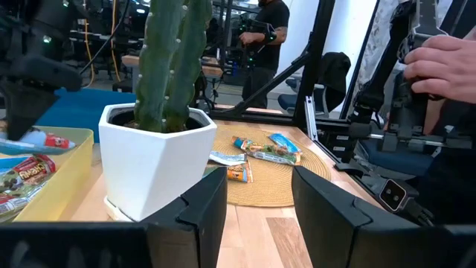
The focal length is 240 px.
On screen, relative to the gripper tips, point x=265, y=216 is lower.
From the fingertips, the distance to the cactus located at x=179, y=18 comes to 21 centimeters.
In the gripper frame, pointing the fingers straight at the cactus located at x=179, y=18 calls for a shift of 7 centimeters to the left and 8 centimeters up.
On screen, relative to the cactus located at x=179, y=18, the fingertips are lower.
